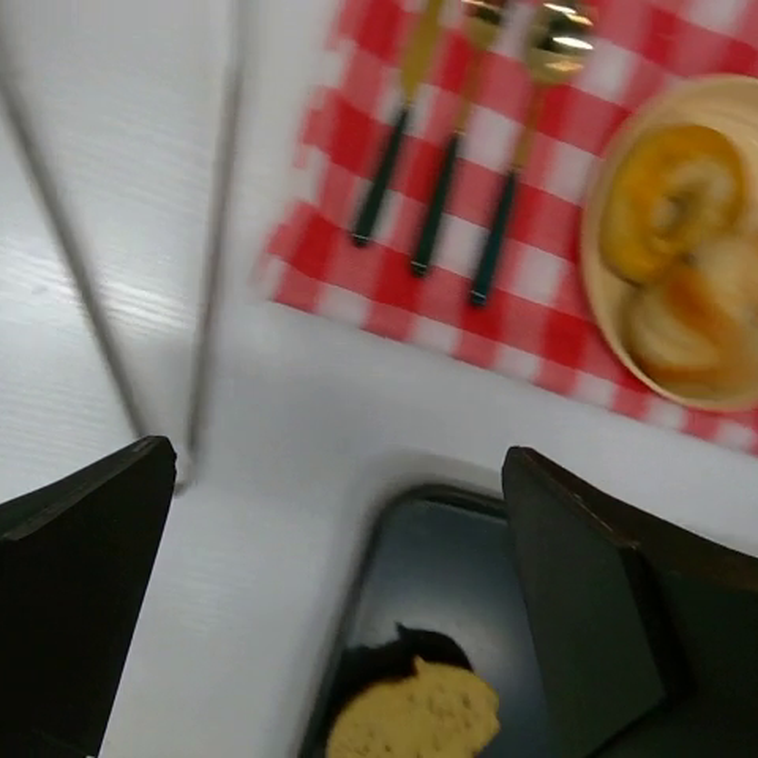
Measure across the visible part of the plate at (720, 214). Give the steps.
Real size ≈ 20.0 cm
Edge pixels: (720, 76), (720, 409)
Size in the image = 409 - 76 = 333 px
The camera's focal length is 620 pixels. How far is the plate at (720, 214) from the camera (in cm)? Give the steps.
Distance = focal length × real size / size in the image = 620 × 20.0 / 333 = 37.2 cm
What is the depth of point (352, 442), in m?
0.36
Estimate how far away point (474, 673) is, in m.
0.40
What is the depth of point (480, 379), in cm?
37.9
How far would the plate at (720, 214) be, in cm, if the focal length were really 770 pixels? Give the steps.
Distance = focal length × real size / size in the image = 770 × 20.0 / 333 = 46.2 cm
